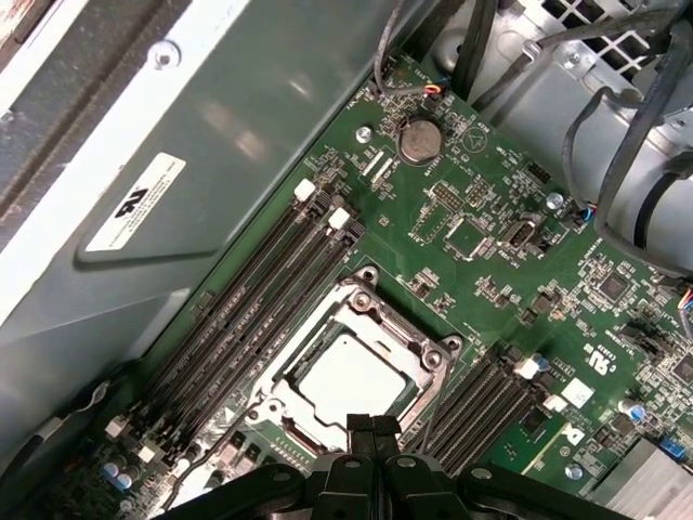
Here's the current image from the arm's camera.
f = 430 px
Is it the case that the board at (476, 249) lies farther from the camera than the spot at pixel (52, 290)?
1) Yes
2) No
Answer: 1)
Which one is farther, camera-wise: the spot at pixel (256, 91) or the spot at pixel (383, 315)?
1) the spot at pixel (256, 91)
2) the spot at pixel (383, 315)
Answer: 2)
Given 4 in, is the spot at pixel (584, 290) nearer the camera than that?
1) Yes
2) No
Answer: 2)
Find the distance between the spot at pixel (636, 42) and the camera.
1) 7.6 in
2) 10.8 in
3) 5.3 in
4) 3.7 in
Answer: 1)
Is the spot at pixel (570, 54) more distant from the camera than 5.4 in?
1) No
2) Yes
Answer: 2)
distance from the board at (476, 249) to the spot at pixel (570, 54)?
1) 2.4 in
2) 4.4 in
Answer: 2)
